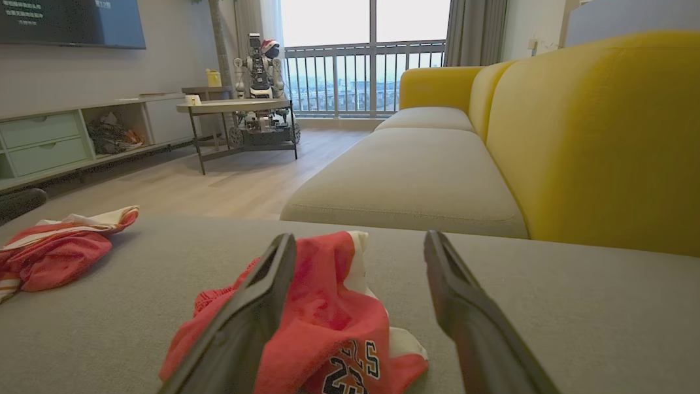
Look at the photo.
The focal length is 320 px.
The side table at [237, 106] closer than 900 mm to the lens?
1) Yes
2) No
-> 2) No
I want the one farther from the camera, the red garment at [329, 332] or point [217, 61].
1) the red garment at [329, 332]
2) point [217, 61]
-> 2) point [217, 61]
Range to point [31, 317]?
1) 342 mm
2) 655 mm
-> 1) 342 mm
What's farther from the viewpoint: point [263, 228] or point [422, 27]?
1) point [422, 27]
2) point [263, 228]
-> 1) point [422, 27]
